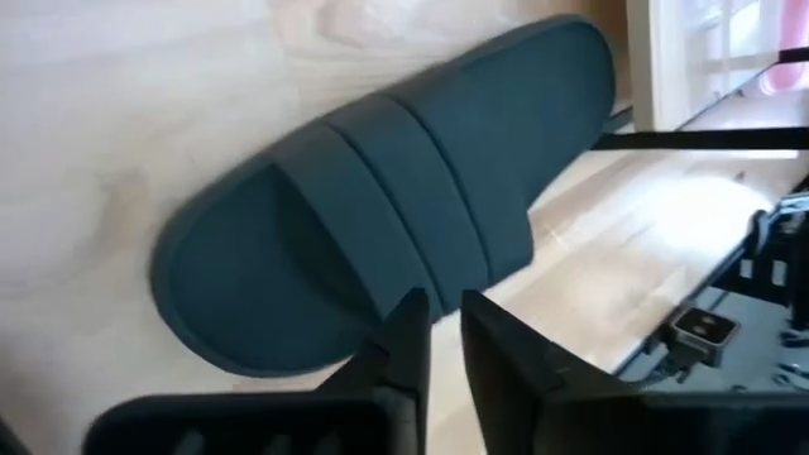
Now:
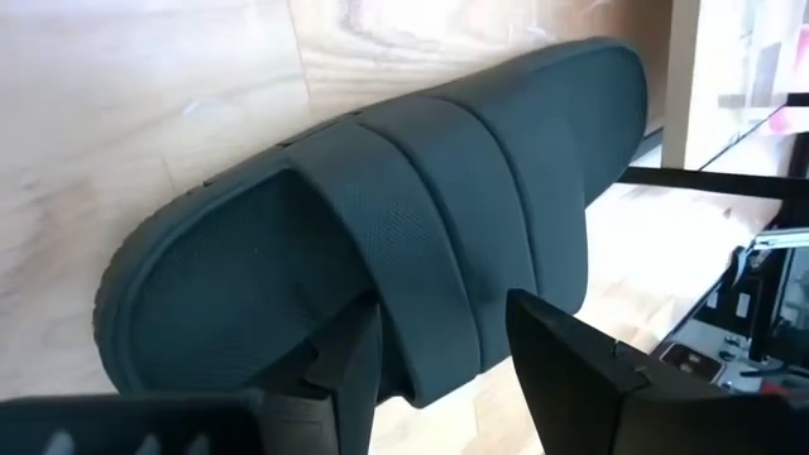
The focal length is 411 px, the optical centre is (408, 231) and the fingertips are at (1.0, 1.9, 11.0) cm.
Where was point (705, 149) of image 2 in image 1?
[679, 112]
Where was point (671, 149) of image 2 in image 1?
[642, 115]
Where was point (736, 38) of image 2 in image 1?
[700, 7]
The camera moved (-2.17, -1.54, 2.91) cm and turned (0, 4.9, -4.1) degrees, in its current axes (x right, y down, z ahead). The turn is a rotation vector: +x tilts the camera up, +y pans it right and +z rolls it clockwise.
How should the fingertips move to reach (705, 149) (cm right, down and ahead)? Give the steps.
Same point in image 1: (679, 112)
Lens distortion: small
Without the rotation = (679, 112) rotated by (0, -4.9, 4.1) degrees = (638, 136)
Disparity in x = 638 - 705 = -67 px
Pixels from centre = 638 - 408 = 230 px
Depth = (focal length * move right - pixels from centre * move ahead) / disparity = (411 * (-2.17) - 230 * 2.91) / (-67) = (-891.87 - 669.3) / (-67) = -1561.17 / (-67) = 23.3 cm
Right of the camera: about 17.2 cm
Down from the camera: about -4.7 cm
From the fingertips = (right, down, depth) - fingertips = (17.2, -4.7, 23.3) - (1.0, 1.9, 11.0) = (16.2, -6.6, 12.3) cm
Between the fingers? no
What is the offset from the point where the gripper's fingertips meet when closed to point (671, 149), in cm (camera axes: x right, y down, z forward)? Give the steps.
Same point in image 1: (642, 115)
Lens distortion: small
Without the rotation = (642, 115) rotated by (0, -4.9, 4.1) degrees = (605, 135)
Disparity in x = 605 - 671 = -66 px
Pixels from centre = 605 - 408 = 197 px
Depth = (focal length * move right - pixels from centre * move ahead) / disparity = (411 * (-2.17) - 197 * 2.91) / (-66) = (-891.87 - 573.27) / (-66) = -1465.14 / (-66) = 22.2 cm
Right of the camera: about 14.5 cm
Down from the camera: about -4.5 cm
From the fingertips = (right, down, depth) - fingertips = (14.5, -4.5, 22.2) - (1.0, 1.9, 11.0) = (13.5, -6.4, 11.2) cm
Between the fingers? no
